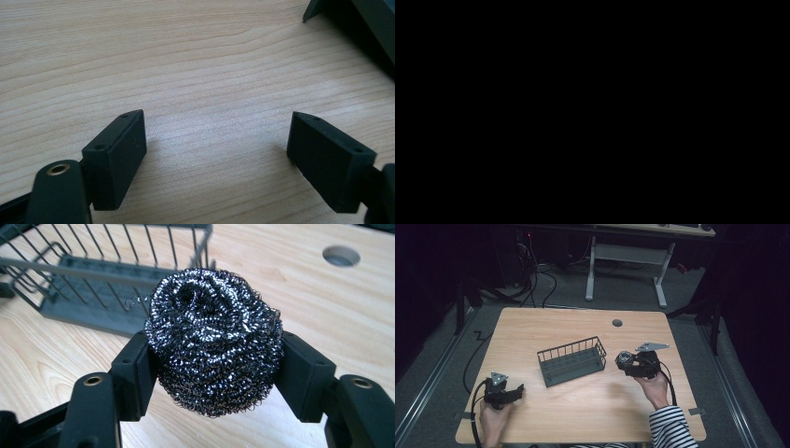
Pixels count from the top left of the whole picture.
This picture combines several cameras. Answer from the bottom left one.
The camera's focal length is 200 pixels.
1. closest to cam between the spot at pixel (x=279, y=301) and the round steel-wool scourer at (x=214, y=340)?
the round steel-wool scourer at (x=214, y=340)
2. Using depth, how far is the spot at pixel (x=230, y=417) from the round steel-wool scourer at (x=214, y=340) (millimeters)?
150 mm
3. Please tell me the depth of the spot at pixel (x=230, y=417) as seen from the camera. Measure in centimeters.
20 cm
